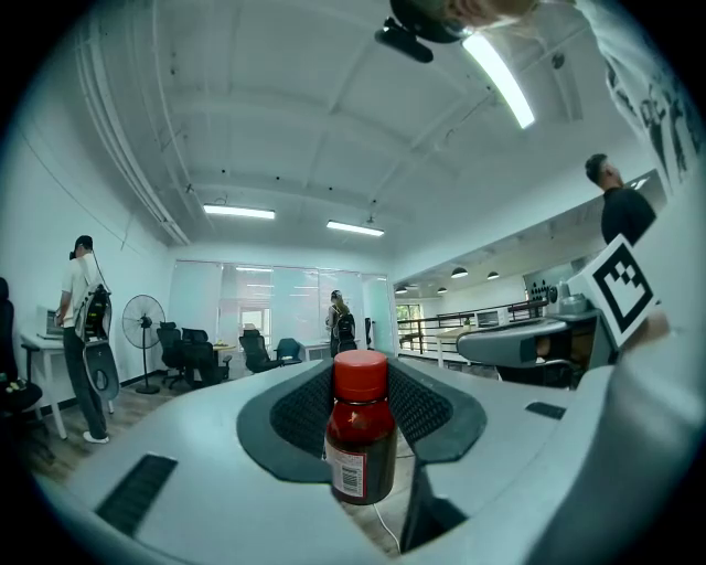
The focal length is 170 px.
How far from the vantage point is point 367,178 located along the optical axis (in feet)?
9.886

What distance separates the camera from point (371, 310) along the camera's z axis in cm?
489.1

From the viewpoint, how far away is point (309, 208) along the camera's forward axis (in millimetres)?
3516

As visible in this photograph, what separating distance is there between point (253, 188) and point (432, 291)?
20.135ft

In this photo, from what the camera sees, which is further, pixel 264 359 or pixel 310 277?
pixel 310 277

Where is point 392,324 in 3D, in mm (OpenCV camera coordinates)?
(943, 1224, 4363)

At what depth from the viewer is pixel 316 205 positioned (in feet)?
11.407

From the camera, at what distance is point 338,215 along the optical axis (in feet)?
12.783

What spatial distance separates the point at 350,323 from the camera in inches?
97.46

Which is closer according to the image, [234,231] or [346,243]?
[234,231]

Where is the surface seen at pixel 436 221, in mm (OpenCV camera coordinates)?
(1835, -1367, 3541)

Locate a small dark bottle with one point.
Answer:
[360,435]

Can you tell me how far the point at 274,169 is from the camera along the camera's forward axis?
2.516m

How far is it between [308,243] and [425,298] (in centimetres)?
440.9

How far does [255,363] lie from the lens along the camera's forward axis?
7.684 feet

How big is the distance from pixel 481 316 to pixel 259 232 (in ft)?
15.080

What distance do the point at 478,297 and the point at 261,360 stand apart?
702.1 cm

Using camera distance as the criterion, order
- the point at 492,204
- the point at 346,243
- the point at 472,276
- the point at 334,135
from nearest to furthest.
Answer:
the point at 334,135 < the point at 492,204 < the point at 346,243 < the point at 472,276
